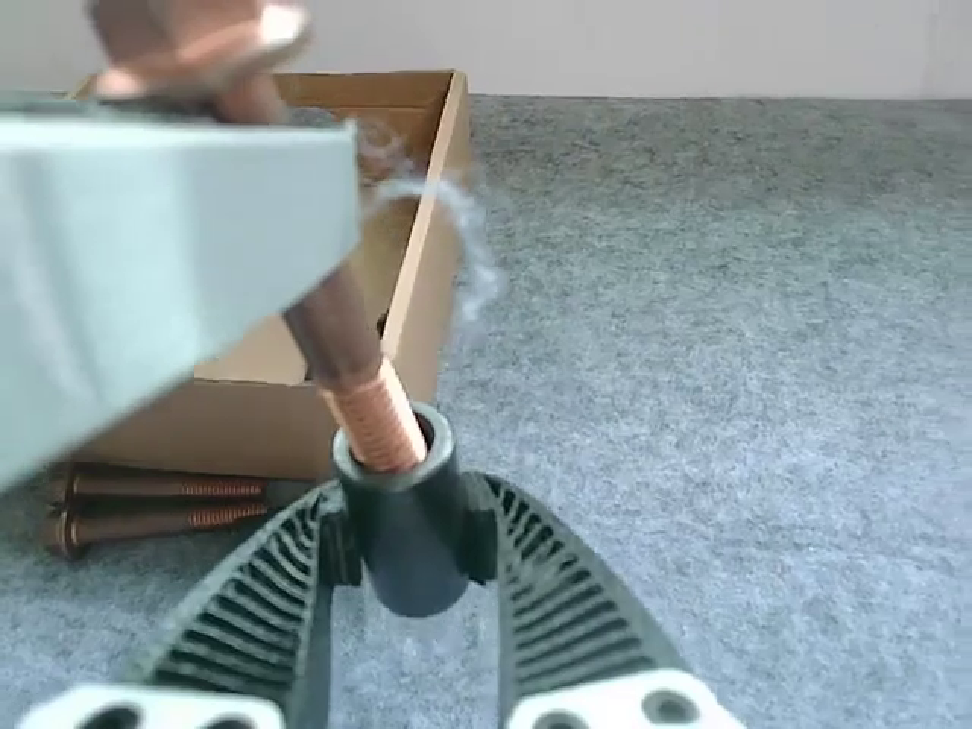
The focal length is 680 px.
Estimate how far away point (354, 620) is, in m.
0.229
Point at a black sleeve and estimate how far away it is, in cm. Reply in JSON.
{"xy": [403, 524], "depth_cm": 10.7}
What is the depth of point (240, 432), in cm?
21.4
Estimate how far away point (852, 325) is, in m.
0.299
